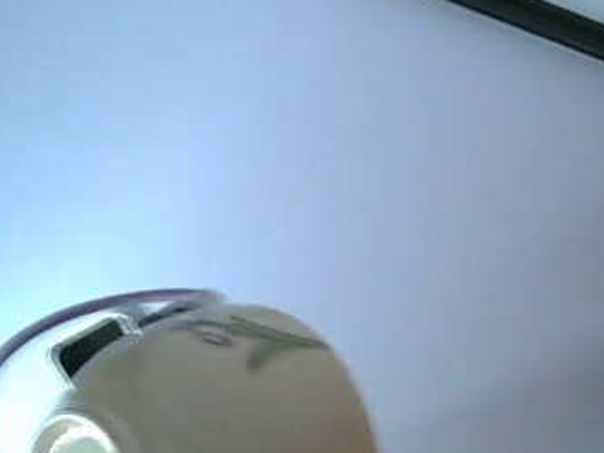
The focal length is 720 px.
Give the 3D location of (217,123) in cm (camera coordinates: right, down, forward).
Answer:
(-9.0, -11.1, 82.3)

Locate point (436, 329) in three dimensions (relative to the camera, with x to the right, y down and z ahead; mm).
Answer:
(150, 115, 788)

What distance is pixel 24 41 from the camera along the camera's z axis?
0.849 m

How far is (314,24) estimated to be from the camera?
817 mm

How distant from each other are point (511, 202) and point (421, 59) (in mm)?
187

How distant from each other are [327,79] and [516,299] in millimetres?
322

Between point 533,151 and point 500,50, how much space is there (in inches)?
4.60

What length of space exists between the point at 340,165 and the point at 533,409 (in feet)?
1.145

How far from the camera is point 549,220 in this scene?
0.780 metres

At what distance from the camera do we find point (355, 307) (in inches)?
31.45

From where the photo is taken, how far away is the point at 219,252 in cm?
81.7

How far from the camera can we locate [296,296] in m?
0.806

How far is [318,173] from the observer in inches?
31.89

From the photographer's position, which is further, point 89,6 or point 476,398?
point 89,6

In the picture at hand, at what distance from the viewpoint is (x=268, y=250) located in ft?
2.663

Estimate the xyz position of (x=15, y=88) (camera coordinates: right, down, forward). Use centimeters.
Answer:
(-31.1, -14.9, 84.8)

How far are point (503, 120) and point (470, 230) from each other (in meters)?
0.127

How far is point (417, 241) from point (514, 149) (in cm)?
14.9

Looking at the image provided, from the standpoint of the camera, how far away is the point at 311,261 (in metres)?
0.806

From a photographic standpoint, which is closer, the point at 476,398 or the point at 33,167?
the point at 476,398
